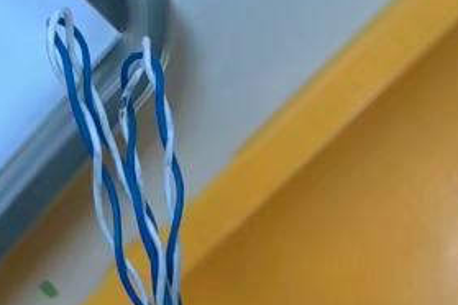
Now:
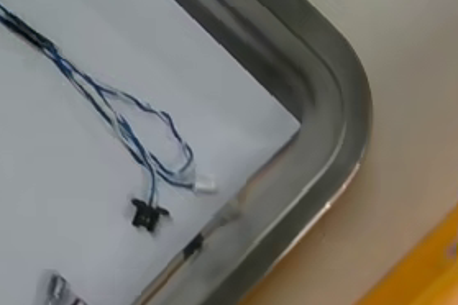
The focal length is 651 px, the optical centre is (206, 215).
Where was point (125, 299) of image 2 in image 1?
out of view
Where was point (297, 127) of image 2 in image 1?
[115, 34]
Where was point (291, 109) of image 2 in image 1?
[107, 15]
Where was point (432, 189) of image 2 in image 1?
[267, 102]
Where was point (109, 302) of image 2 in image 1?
out of view
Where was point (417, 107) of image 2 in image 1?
[249, 16]
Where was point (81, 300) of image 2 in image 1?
out of view
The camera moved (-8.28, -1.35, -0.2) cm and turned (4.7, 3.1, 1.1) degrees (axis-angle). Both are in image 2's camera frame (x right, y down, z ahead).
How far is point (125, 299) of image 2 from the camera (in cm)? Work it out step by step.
Match in image 1: out of view, so can't triangulate
Depth ≈ 25.6 cm
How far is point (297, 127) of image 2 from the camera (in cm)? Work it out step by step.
Match in image 1: (115, 34)
Lens distortion: small
With the camera's turn undone = (115, 34) rotated by (-4.7, -3.1, -1.1) degrees = (78, 91)
Parallax in x = 78 - 297 = -219 px
Pixels from centre = 78 - 206 = -128 px
Depth = (focal length * move right - pixels from centre * move ahead) / parallax = (651 * (-8.28) - (-128) * (-0.2)) / (-219) = (-5390.28 - 25.6) / (-219) = -5415.88 / (-219) = 24.7 cm
